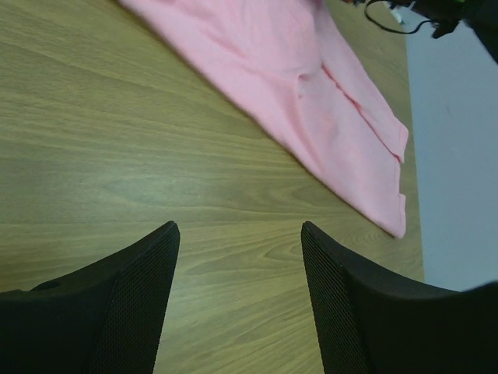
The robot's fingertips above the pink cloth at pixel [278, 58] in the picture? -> No.
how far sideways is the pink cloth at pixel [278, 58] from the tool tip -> Approximately 3.9 cm right.
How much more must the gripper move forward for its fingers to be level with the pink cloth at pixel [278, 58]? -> Around 26.6 cm to go.
